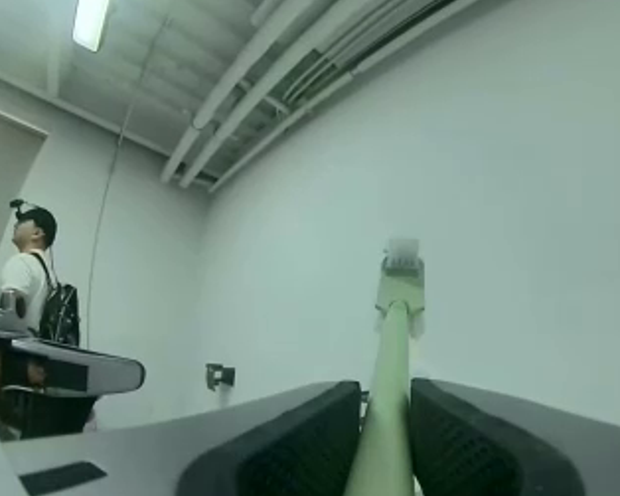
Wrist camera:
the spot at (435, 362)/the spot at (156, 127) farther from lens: The spot at (156, 127).
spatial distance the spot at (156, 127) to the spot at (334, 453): 3.07 meters.
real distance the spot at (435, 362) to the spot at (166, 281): 2.40 meters.
